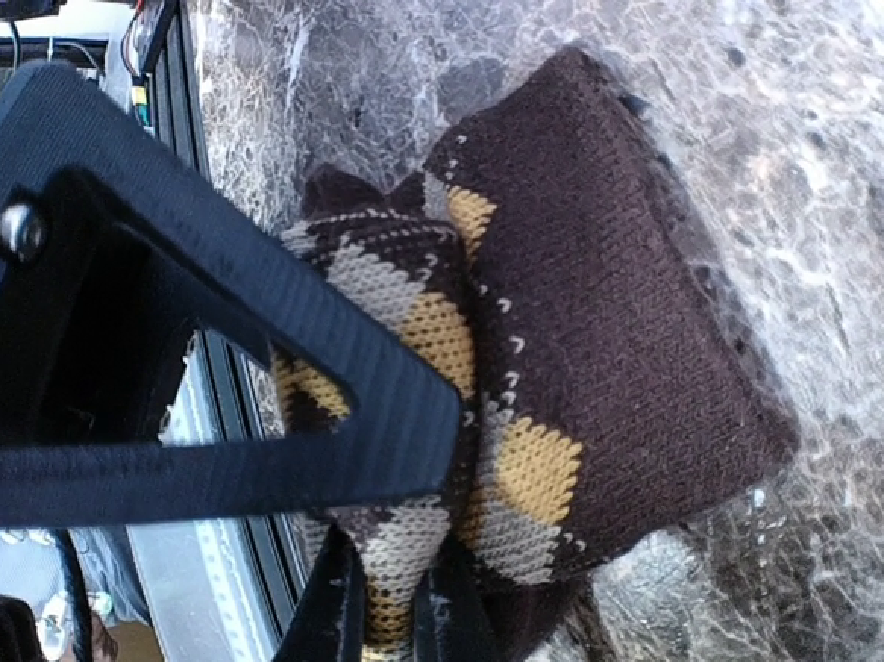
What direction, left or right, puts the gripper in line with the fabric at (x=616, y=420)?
Right.
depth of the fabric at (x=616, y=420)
Roughly 6.6 cm.
